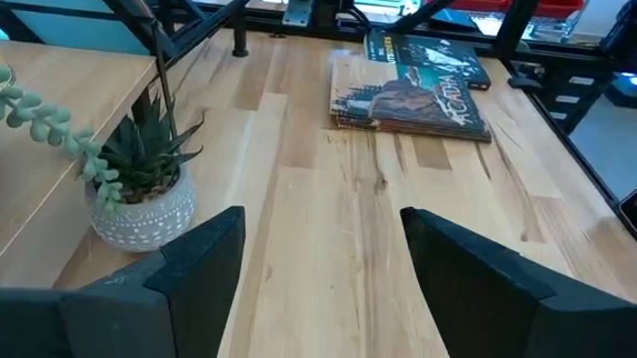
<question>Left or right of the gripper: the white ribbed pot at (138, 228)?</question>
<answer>Left</answer>
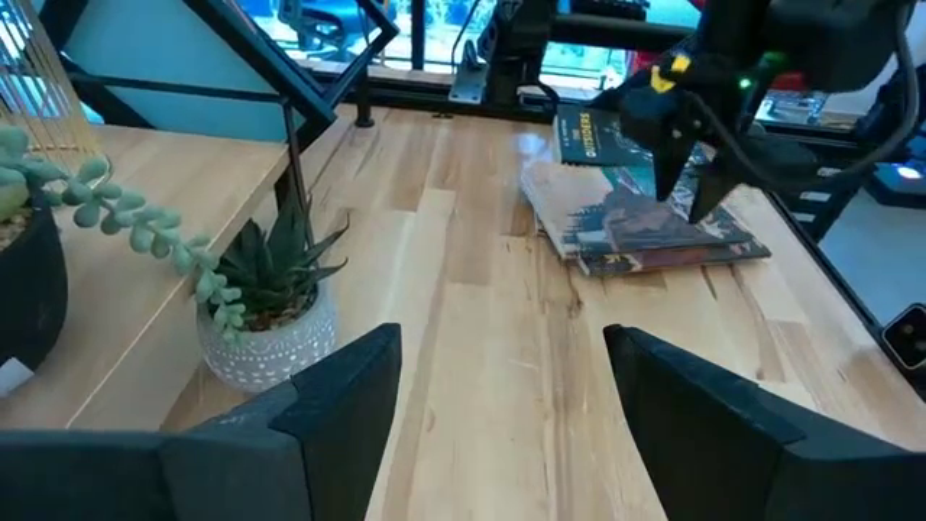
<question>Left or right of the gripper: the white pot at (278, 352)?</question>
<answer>Left</answer>
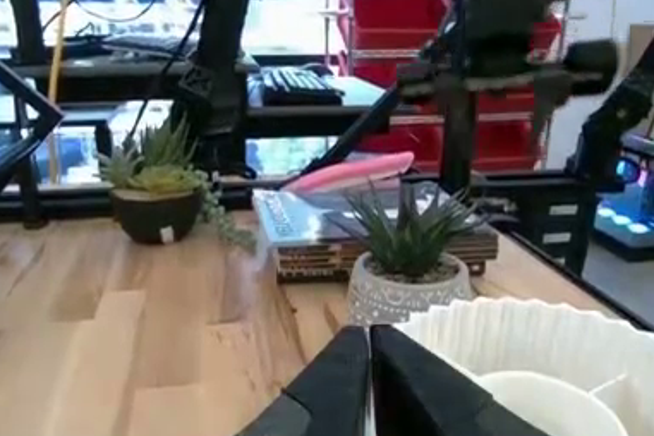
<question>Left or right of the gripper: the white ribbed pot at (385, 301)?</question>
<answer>Right</answer>
